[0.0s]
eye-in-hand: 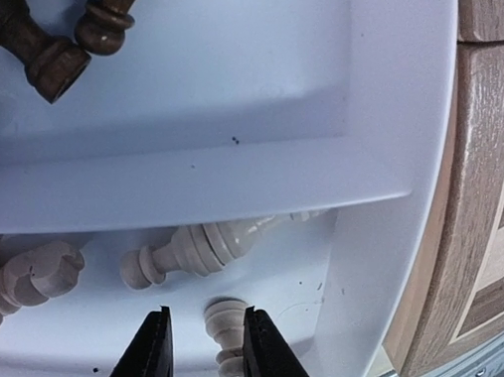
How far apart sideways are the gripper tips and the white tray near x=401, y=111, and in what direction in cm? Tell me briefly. Something like 3.9 centimeters to the right.
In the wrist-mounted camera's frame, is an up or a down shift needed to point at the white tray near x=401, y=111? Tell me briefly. Shift up.
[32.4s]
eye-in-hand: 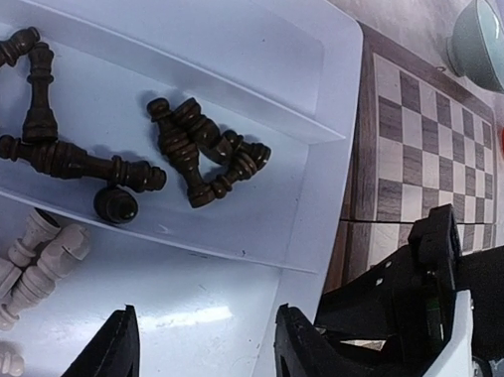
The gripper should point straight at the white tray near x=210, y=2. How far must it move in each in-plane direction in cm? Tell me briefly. It needs 0.4 centimeters to the right and 8.0 centimeters up.
